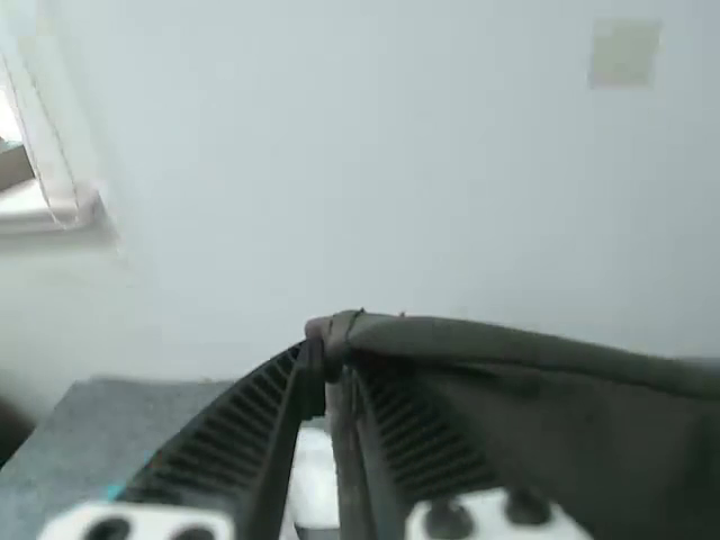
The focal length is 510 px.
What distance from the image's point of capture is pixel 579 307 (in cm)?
58.9

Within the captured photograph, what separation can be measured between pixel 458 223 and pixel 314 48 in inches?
9.14

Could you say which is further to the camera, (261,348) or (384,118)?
(261,348)

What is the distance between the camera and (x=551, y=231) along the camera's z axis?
55.3 cm

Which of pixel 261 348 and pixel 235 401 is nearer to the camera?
pixel 235 401

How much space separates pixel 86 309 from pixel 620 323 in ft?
2.151

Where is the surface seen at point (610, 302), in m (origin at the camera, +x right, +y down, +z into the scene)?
(0.288, 0.036, 0.583)

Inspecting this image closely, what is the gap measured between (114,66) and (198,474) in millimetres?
543

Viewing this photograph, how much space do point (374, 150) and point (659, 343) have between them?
1.332ft

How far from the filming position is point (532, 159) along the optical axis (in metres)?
0.522

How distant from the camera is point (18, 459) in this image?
0.584 meters

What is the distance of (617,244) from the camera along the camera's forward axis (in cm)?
55.3

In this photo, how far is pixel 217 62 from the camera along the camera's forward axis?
1.668 ft

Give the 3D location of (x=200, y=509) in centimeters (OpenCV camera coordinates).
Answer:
(-2.4, 3.6, 7.8)

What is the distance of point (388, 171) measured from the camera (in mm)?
540

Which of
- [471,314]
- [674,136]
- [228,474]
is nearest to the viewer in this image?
[228,474]

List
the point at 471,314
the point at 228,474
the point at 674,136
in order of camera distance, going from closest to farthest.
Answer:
the point at 228,474 < the point at 674,136 < the point at 471,314

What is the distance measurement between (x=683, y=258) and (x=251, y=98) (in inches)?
19.34

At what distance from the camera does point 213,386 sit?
67.1 centimetres

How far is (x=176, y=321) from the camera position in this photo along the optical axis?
25.42 inches

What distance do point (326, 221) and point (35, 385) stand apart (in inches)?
19.32

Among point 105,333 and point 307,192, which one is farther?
point 105,333

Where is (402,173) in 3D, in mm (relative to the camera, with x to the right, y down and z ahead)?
(46, -103, 540)
